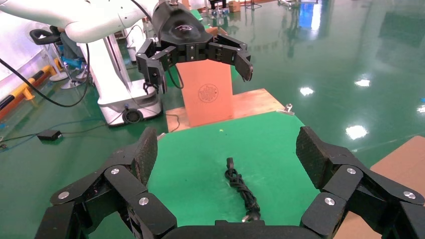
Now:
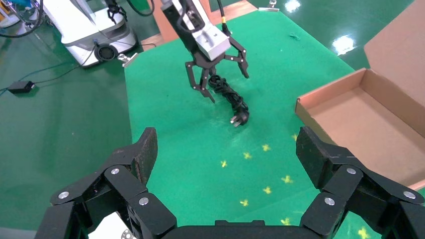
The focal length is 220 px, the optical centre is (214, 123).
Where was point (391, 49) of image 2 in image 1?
[394, 177]
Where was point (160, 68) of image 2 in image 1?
[182, 152]
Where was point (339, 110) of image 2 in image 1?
[347, 226]
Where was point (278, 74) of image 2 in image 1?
[289, 176]
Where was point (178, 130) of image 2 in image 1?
[190, 219]
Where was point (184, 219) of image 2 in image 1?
out of view
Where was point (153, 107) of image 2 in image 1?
[170, 191]
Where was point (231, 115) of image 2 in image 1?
[242, 212]
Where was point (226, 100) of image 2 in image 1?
[239, 195]
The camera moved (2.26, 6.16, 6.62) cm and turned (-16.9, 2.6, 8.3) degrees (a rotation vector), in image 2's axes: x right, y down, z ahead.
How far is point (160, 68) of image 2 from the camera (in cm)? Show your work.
In image 1: (182, 152)
Lens distortion: small
Without the rotation = (182, 152) rotated by (16.9, -2.6, -8.3) degrees = (171, 92)
Disparity in y = 92 - 68 = 24 px
Pixels from centre = 92 - 123 = -31 px
Depth = (focal length × move down - pixels from centre × move ahead) / disparity = (220 × 6.16 - (-31) × 6.62) / 24 = (1355.2 - (-205.22)) / 24 = 1560.42 / 24 = 65.0 cm
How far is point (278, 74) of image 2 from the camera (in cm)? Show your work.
In image 1: (289, 176)
Lens distortion: small
Without the rotation = (289, 176) rotated by (16.9, -2.6, -8.3) degrees = (279, 100)
Disparity in y = 100 - 74 = 26 px
Pixels from centre = 100 - 123 = -23 px
Depth = (focal length × move down - pixels from centre × move ahead) / disparity = (220 × 6.16 - (-23) × 6.62) / 26 = (1355.2 - (-152.26)) / 26 = 1507.46 / 26 = 58.0 cm
